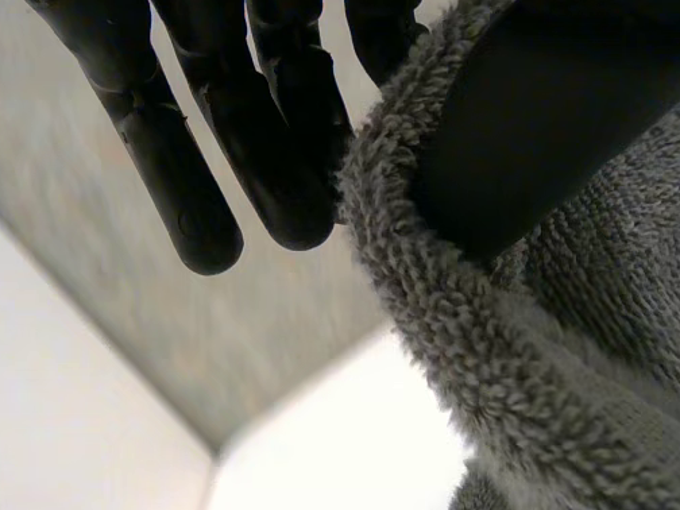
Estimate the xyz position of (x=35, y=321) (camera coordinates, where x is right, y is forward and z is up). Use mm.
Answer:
(-376, 666, -83)

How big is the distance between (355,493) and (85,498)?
11.06 inches

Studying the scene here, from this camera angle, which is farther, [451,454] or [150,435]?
[150,435]

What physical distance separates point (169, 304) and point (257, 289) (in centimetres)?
12.2

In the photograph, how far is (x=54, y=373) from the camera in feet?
2.08

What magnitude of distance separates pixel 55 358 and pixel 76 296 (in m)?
0.10

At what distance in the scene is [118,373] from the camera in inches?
28.57

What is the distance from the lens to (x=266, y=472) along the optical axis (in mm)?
648

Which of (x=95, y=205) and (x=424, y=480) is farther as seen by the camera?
(x=95, y=205)

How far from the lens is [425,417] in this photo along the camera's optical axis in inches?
21.01

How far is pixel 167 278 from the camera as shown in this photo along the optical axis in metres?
0.73

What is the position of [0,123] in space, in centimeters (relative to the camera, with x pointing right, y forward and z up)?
(-42.6, 67.8, 16.6)

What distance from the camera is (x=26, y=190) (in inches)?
27.44

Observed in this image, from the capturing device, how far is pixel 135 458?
0.65m

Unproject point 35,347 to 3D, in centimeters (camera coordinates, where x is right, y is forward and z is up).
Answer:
(-36.0, 63.7, -11.0)

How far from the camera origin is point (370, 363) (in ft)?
2.34

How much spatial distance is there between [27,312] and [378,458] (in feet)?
1.53

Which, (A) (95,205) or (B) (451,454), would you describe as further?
(A) (95,205)

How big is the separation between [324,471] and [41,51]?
60.5 cm

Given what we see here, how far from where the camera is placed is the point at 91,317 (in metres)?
0.74

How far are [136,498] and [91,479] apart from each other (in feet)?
0.19
